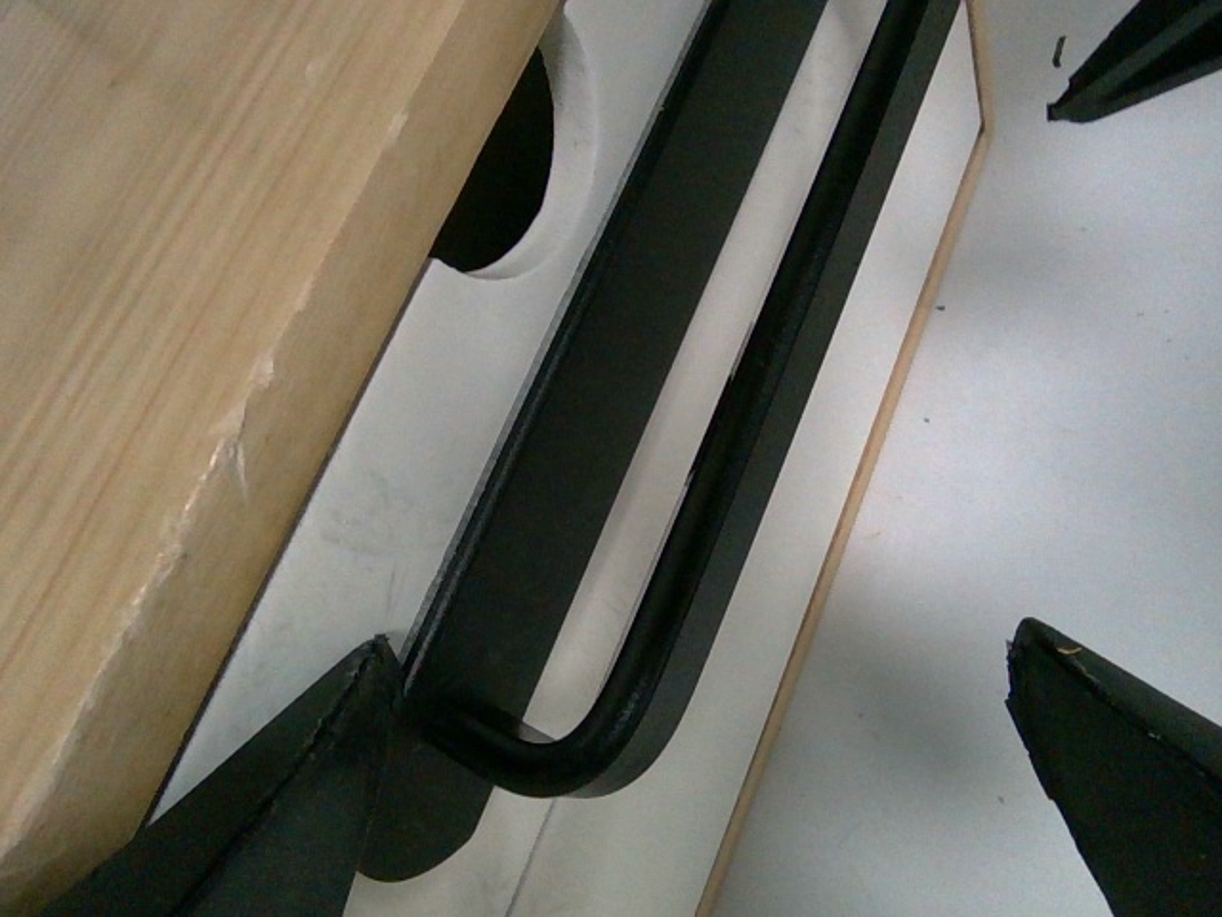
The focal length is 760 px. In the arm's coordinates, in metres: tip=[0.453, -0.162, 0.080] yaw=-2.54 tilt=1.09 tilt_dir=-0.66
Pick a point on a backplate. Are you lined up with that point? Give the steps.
Backplate: pixel (556, 575)
Where the gripper would land if lowered vertically: (677, 630)
Offset right in the picture ~ -0.021 m
Offset up in the picture ~ 0.011 m
Picture right, in the arm's axes = (cos(yaw), sin(yaw)) = (cos(-2.54), sin(-2.54)) = (-0.824, -0.566)
Picture up, in the arm's axes = (-sin(yaw), cos(yaw)) = (0.566, -0.824)
Move = offset right * picture right + offset up * picture up = -0.021 * (-0.824, -0.566) + 0.011 * (0.566, -0.824) = (0.024, 0.003) m
New position = tip + move = (0.453, -0.162) + (0.024, 0.003) = (0.477, -0.159) m
Length of the move = sqrt(0.024**2 + 0.003**2) = 0.024 m
Lined up (within 0.02 m)? 0.024 >= 0.02, so no
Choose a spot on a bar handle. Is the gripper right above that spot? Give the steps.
Bar handle: pixel (575, 755)
Where the gripper would land if lowered vertically: (677, 630)
Offset right in the picture ~ -0.012 m
Offset up in the picture ~ -0.016 m
Picture right, in the arm's axes = (cos(yaw), sin(yaw)) = (cos(-2.54), sin(-2.54)) = (-0.824, -0.566)
Picture up, in the arm's axes = (-sin(yaw), cos(yaw)) = (0.566, -0.824)
Move = offset right * picture right + offset up * picture up = -0.012 * (-0.824, -0.566) + (-0.016) * (0.566, -0.824) = (0.001, 0.020) m
New position = tip + move = (0.453, -0.162) + (0.001, 0.020) = (0.454, -0.142) m
Length of the move = sqrt(0.001**2 + 0.020**2) = 0.02002 m
Lined up (within 0.02 m)? 0.02002 >= 0.02, so no
